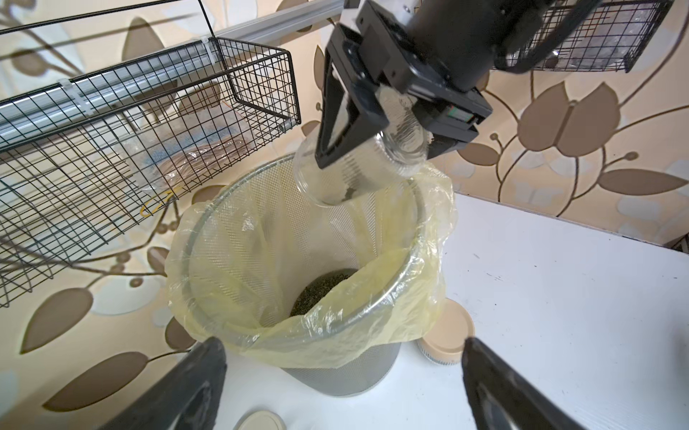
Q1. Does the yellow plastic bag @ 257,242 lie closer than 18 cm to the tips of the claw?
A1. Nope.

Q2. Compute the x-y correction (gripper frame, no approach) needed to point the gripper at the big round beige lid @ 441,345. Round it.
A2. Shift 14 cm right and 21 cm down.

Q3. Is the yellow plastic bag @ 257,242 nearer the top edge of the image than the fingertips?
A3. Yep.

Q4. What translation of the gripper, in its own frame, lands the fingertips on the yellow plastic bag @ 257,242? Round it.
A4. The gripper should go 13 cm left, 11 cm down and 24 cm forward.

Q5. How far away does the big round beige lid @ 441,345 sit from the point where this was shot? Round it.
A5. 33 cm from the camera.

